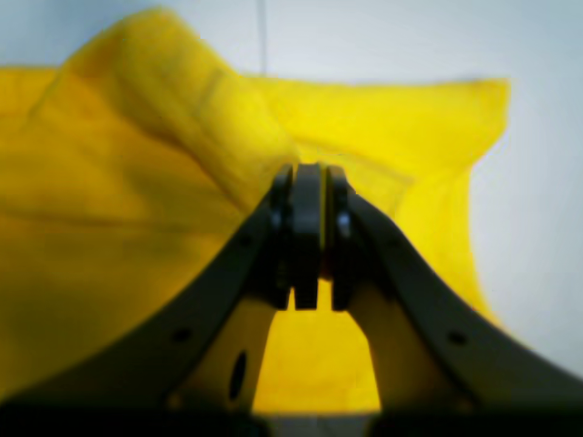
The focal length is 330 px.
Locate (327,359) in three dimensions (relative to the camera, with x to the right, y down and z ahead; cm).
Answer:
(2.5, 9.7, 22.7)

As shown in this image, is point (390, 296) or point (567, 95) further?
point (567, 95)

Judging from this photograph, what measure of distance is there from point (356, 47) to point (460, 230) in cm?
14.0

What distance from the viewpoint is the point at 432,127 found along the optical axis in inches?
8.17

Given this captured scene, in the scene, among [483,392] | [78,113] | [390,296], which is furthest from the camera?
[78,113]

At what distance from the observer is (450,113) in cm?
20.6

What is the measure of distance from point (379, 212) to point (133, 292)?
16.9cm

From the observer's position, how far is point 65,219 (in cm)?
20.9

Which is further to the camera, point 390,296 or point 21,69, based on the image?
point 21,69

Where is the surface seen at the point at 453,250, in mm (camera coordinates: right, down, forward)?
(113, 23, 223)

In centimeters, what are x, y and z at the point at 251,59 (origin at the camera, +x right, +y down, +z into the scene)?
(-2.4, -9.9, 21.0)

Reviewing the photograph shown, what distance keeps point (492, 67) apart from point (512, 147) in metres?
0.056

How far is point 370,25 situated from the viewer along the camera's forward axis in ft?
0.685

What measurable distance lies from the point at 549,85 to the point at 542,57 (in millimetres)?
19

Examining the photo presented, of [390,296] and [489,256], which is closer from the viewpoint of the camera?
[390,296]

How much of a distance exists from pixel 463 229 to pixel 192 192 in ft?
0.587

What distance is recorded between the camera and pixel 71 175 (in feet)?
0.671

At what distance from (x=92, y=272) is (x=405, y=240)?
0.650 ft

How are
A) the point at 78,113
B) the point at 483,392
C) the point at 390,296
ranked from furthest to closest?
the point at 78,113 > the point at 390,296 > the point at 483,392

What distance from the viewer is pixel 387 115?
20.7 cm

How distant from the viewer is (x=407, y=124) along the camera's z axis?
0.680 feet

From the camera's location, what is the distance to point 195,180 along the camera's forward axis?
202 millimetres

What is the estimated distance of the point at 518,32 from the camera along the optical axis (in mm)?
210
